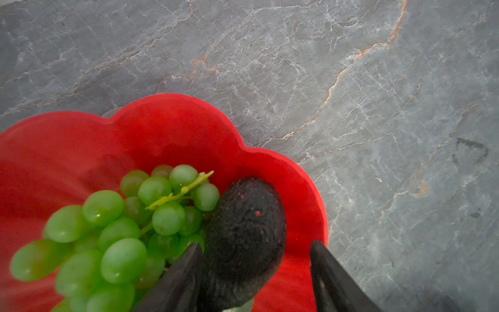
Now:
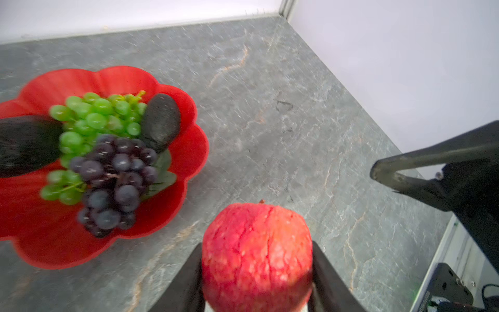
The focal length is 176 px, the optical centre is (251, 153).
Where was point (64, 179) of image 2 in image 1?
out of view
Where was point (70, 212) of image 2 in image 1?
out of view
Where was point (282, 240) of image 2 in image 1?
out of view
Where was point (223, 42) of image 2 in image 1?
out of view
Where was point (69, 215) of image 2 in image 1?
out of view
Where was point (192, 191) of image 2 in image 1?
out of view
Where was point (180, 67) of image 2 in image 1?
[271, 56]
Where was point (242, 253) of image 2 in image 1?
out of view
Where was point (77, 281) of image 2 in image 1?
out of view
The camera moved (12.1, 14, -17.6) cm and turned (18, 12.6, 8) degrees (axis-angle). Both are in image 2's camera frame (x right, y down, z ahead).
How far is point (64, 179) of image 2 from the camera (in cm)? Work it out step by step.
Match in image 1: out of view, so can't triangulate
Depth ≈ 21.1 cm
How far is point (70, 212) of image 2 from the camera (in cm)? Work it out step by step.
Match in image 1: out of view, so can't triangulate
Depth ≈ 21.5 cm
